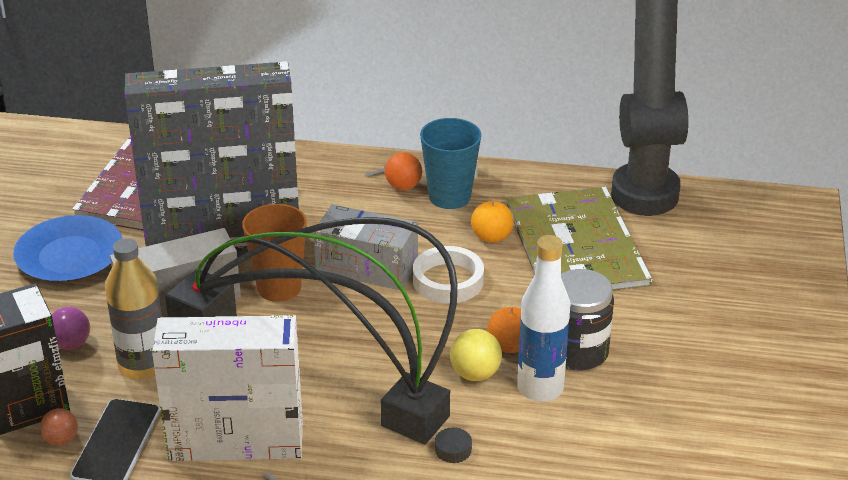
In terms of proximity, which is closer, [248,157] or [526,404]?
[526,404]

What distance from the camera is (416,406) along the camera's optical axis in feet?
6.035

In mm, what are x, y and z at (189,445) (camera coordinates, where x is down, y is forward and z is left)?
(247, 1817, 282)

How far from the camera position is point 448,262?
1802 millimetres

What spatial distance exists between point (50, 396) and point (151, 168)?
350mm

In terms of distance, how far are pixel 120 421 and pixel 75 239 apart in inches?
15.73

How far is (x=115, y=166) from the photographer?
2304 millimetres

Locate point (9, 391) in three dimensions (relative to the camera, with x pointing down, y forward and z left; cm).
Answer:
(18.4, 183.6, 50.4)

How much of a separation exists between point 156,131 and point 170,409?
416mm

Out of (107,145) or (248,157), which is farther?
(107,145)

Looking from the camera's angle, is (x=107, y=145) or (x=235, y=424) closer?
(x=235, y=424)

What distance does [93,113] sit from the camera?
390.5cm

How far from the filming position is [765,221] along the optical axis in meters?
2.225

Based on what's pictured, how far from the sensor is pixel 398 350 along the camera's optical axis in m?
1.995

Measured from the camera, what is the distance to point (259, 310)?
2.060 meters

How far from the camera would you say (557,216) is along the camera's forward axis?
7.255 feet

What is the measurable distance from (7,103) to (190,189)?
1863 mm
